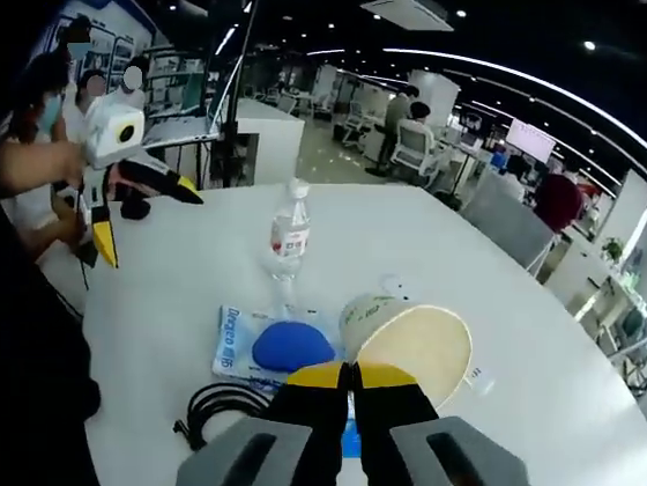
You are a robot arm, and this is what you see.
From where this photo was taken, how far away is pixel (461, 309)? [cm]
46.0
Pick the nearer of pixel (355, 287) and pixel (349, 67).
pixel (355, 287)
please estimate depth for pixel (311, 169)
[cm]
315.5
Of pixel (486, 346) and pixel (313, 141), which one is farther from the camera?
pixel (313, 141)
Tell me the distance from the viewpoint to pixel (314, 331). [cm]
34.3
